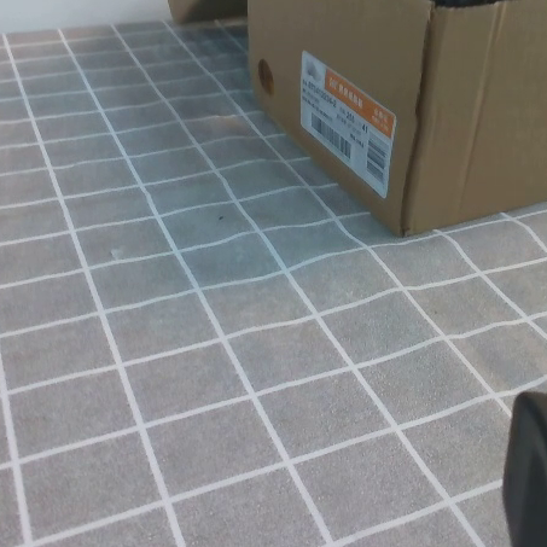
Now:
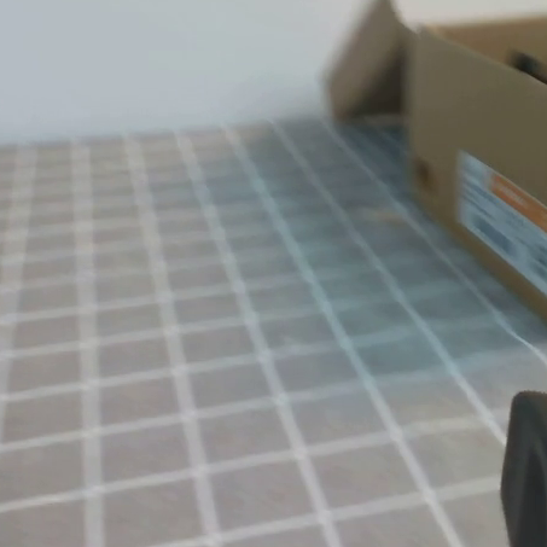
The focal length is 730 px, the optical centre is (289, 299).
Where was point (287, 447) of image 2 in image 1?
[109, 361]
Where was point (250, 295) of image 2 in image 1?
[76, 206]
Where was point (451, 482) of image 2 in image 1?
[277, 382]
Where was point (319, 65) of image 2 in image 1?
out of view
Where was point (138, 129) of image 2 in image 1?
out of view
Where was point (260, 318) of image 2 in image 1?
[85, 230]
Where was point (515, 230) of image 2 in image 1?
[348, 126]
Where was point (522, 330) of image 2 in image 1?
[357, 229]
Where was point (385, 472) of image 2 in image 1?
[211, 378]
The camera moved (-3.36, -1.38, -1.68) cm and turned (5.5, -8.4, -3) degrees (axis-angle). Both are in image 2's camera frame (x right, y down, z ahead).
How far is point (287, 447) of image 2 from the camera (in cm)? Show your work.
In image 1: (109, 361)
Lens distortion: small
Corrected for the turn = (109, 361) rotated by (-5.5, 8.4, 3) degrees = (213, 423)
Disparity in x = 213 - 287 = -74 px
Pixels from centre = 213 - 289 = -76 px
Depth = (focal length · move right - pixels from centre · move ahead) / disparity = (730 · (-3.36) - (-76) · (-1.68)) / (-74) = (-2452.8 - 127.68) / (-74) = -2580.48 / (-74) = 34.9 cm
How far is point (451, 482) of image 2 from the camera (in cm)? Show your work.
In image 1: (277, 382)
Lens distortion: small
Corrected for the turn = (277, 382) rotated by (-5.5, 8.4, 3) degrees = (379, 457)
Disparity in x = 379 - 451 = -72 px
Pixels from centre = 379 - 289 = 90 px
Depth = (focal length · move right - pixels from centre · move ahead) / disparity = (730 · (-3.36) - 90 · (-1.68)) / (-72) = (-2452.8 - (-151.2)) / (-72) = -2301.6 / (-72) = 32.0 cm
